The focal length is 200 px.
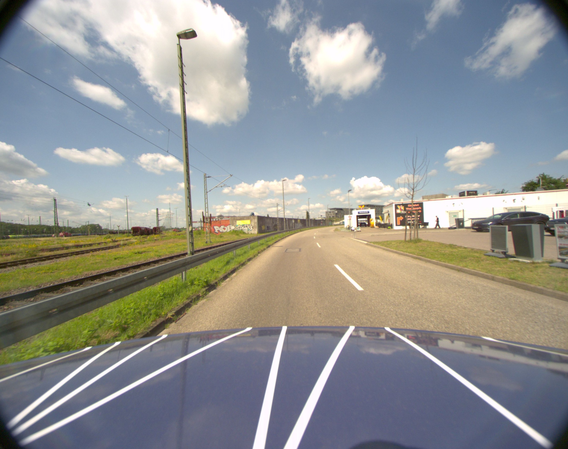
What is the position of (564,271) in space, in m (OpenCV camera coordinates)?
(7.35, 1.17, 5.25)

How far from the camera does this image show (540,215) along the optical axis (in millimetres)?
26601

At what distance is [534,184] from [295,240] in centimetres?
7310

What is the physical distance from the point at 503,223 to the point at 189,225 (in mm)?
24096

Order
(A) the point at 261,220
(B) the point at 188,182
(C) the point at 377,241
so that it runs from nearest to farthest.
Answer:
(B) the point at 188,182
(C) the point at 377,241
(A) the point at 261,220

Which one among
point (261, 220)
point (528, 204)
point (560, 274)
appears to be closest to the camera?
point (560, 274)

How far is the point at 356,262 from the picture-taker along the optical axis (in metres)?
8.76

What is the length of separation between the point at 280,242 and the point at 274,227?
36590 millimetres

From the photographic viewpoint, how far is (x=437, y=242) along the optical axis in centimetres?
1375

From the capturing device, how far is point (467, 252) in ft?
30.9

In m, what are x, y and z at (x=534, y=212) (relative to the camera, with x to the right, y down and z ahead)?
(33.60, -1.92, 26.85)

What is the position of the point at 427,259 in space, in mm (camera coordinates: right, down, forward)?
(5893, 1368, 8271)

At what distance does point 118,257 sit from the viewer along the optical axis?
12.6 meters

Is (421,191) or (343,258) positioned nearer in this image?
(343,258)

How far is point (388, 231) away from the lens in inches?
1263

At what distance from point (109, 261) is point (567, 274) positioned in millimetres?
18678

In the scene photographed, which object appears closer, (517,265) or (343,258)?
(517,265)

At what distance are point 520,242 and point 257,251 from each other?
33.2ft

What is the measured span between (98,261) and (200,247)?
7.15 meters

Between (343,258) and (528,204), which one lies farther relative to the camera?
(528,204)

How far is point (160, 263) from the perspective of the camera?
1110cm

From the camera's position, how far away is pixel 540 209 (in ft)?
87.6

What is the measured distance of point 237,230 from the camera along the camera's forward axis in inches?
1710
